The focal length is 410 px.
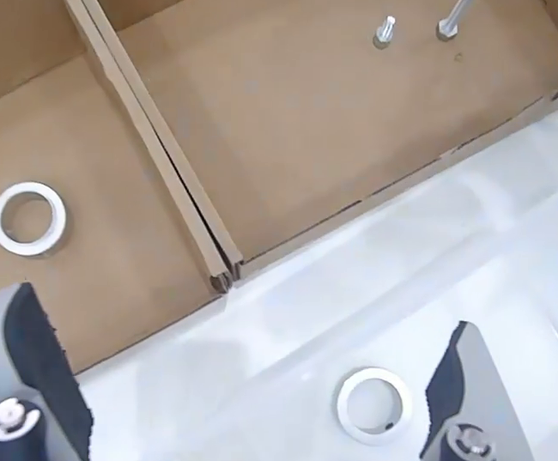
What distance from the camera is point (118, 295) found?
265mm

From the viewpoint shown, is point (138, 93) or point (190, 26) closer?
point (138, 93)

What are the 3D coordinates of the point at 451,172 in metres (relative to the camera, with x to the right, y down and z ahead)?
(0.123, -0.040, 0.313)

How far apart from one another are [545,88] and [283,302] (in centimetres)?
25.2

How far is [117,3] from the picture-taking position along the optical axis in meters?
0.296

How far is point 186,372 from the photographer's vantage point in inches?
10.21

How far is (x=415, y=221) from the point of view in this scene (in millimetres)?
302

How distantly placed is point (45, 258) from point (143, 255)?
67 mm

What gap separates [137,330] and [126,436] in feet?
0.234

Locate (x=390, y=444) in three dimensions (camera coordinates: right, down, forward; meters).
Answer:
(0.076, 0.142, 0.260)

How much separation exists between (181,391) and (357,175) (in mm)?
192

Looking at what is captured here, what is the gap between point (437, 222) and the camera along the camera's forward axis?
11.92 inches

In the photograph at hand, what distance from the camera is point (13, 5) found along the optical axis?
0.852ft

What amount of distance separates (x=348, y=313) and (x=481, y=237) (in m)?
0.110

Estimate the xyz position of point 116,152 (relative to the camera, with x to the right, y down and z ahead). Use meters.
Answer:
(-0.113, -0.055, 0.290)

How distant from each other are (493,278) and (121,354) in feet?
0.862

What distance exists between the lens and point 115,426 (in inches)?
9.67

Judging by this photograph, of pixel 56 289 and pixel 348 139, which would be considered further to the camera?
pixel 348 139

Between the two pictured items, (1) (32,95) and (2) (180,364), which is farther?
(1) (32,95)

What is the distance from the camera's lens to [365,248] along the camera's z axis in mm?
293

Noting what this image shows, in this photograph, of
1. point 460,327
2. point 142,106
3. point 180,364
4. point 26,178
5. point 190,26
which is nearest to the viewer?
point 460,327

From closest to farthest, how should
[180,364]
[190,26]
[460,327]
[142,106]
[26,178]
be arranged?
[460,327] → [142,106] → [180,364] → [26,178] → [190,26]

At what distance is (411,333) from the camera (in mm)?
281
